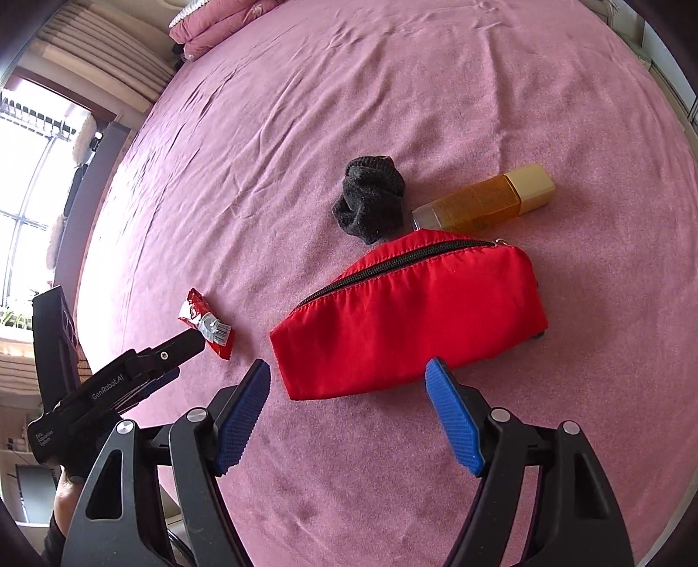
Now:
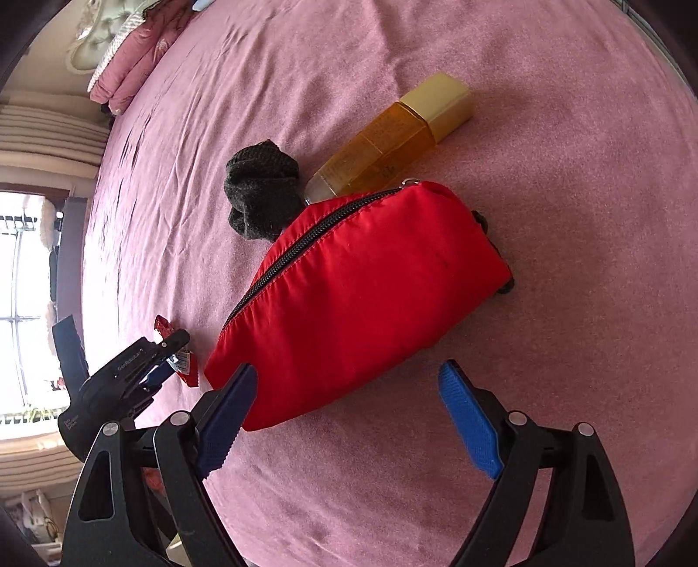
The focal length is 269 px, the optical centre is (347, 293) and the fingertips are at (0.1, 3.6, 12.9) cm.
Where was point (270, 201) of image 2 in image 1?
[384, 211]
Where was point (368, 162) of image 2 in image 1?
[474, 214]
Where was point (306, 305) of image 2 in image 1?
[405, 306]
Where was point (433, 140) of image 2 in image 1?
[518, 213]
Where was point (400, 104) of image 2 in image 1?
[506, 178]
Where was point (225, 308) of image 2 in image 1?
[291, 284]
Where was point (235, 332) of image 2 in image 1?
[322, 308]
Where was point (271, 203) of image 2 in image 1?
[384, 213]
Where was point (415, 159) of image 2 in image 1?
[499, 222]
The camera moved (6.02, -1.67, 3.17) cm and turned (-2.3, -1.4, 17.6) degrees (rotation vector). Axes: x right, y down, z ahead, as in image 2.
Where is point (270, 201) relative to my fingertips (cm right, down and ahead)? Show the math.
Match in image 1: (384, 211)
Lens distortion: small
With the camera's turn undone = (384, 211) rotated by (2.3, 1.4, -17.6) degrees = (363, 190)
Parallax in x = 363 - 270 = 93 px
Pixels from centre = 363 - 347 = 16 px
Depth = (focal length * move right - pixels from centre * move ahead) / parallax = (269 * 6.02 - 16 * 3.17) / 93 = (1619.38 - 50.72) / 93 = 1568.66 / 93 = 16.9 cm
Right of the camera ≈ -5.2 cm
Down from the camera ≈ -6.2 cm
Offset = (right, down, depth) - fingertips = (-5.2, -6.2, 16.9) - (0.1, 3.6, 12.9) = (-5.3, -9.8, 4.0) cm
If I closed now, would that point be between the fingertips? no
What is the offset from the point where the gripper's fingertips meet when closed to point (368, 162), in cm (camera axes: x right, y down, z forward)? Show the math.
Match in image 1: (474, 214)
Lens distortion: too large to triangulate
Depth ≈ 13.5 cm
Right of the camera ≈ 1.2 cm
Down from the camera ≈ -7.2 cm
Offset = (right, down, depth) - fingertips = (1.2, -7.2, 13.5) - (0.1, 3.6, 12.9) = (1.1, -10.8, 0.6) cm
If I closed now, would that point be between the fingertips? no
